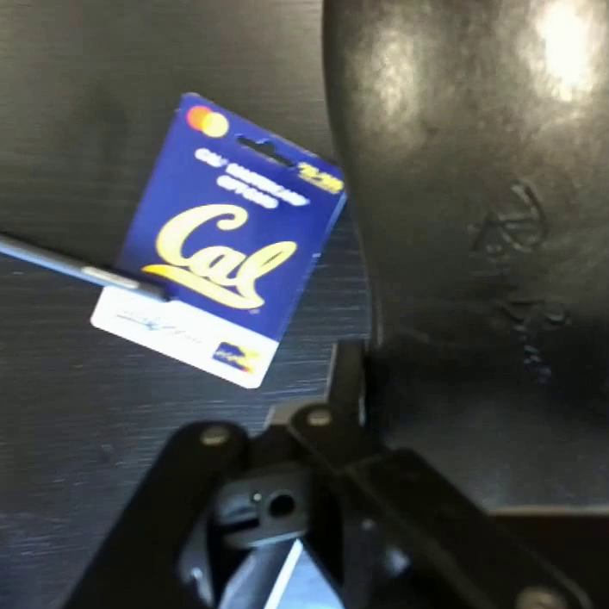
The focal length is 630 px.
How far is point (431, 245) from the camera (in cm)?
13.5
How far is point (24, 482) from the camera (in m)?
0.36
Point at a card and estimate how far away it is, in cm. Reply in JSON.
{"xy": [242, 203], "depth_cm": 33.3}
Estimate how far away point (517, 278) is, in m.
0.14
